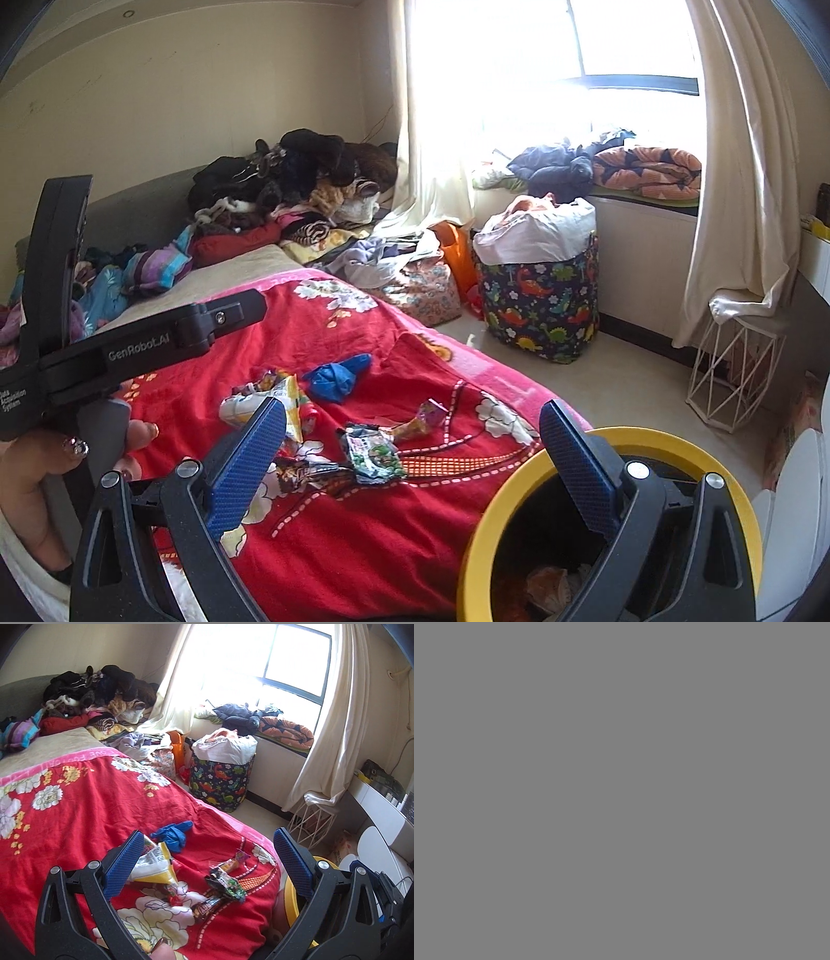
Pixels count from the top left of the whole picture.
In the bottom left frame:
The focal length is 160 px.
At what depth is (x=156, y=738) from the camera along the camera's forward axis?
138.4cm

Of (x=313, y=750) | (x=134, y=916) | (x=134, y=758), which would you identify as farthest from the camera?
(x=134, y=758)

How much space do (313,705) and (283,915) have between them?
2224mm

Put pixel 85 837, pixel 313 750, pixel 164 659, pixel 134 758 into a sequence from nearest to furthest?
pixel 85 837, pixel 313 750, pixel 134 758, pixel 164 659

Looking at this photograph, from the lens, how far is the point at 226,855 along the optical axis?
0.312 m

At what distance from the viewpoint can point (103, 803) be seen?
0.334 meters

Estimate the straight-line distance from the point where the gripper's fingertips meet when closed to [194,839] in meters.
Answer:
0.202

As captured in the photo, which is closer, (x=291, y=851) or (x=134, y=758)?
(x=291, y=851)

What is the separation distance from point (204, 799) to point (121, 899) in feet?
3.984

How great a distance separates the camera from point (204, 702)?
6.169 feet

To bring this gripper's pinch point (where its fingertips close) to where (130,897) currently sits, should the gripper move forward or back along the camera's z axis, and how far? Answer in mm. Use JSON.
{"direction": "forward", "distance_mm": 32}

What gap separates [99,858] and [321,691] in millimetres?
2449

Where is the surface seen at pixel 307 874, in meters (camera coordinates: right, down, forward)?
(0.053, 0.045, 0.062)

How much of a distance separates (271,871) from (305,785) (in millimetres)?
1094

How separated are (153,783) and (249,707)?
1.538 metres

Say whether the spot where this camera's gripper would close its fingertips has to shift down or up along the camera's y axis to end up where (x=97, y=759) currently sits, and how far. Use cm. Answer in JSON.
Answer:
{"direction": "up", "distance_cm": 14.6}

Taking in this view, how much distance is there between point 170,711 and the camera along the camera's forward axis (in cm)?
154.4

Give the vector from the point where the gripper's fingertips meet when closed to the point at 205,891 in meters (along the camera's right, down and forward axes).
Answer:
(-0.002, 0.137, 0.095)

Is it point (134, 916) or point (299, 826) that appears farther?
point (299, 826)

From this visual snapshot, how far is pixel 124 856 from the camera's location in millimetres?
78

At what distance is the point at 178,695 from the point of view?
4.903 ft

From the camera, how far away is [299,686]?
1.511 metres

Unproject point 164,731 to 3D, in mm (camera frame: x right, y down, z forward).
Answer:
(-427, -574, 1507)

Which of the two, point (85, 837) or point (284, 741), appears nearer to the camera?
point (85, 837)

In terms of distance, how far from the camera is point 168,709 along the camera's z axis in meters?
1.507

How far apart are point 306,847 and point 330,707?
116.3 cm

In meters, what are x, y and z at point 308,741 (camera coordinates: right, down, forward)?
(0.900, -0.421, 1.166)
